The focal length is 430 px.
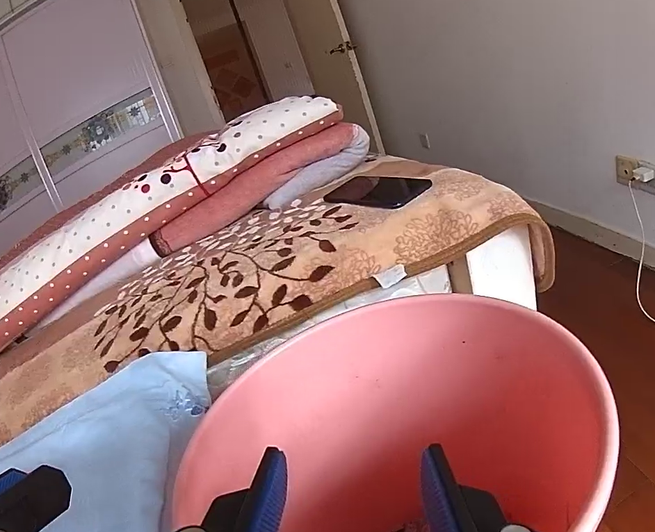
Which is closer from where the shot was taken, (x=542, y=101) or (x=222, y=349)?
(x=222, y=349)

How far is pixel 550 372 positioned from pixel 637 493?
577 millimetres

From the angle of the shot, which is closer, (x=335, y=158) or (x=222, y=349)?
(x=222, y=349)

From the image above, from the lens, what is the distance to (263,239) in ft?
1.81

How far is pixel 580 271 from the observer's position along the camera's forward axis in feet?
3.71

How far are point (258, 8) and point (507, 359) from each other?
373.5cm

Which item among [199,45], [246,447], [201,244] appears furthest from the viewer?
[199,45]

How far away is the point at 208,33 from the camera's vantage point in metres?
3.09

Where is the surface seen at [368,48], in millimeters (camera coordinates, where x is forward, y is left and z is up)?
(2289, -212, 1294)

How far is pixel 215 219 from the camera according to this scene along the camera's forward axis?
66.4 cm

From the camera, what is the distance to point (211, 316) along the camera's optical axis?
446 mm

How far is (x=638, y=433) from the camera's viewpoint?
59.8cm

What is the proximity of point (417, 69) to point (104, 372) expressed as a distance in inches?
77.87

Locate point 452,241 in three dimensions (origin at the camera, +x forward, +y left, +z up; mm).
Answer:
(463, -137, 30)

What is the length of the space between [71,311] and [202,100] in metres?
2.68

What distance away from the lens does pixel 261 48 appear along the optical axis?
3.26 m

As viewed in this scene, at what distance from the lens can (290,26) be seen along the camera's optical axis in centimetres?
324.7

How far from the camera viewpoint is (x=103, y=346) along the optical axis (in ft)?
1.52

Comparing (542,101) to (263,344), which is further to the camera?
(542,101)

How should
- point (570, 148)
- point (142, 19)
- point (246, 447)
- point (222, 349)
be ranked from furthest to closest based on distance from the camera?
1. point (142, 19)
2. point (570, 148)
3. point (222, 349)
4. point (246, 447)

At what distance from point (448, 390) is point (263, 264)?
10.82 inches

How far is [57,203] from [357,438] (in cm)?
273.1

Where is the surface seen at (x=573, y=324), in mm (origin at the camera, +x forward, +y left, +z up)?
(934, -609, -124)
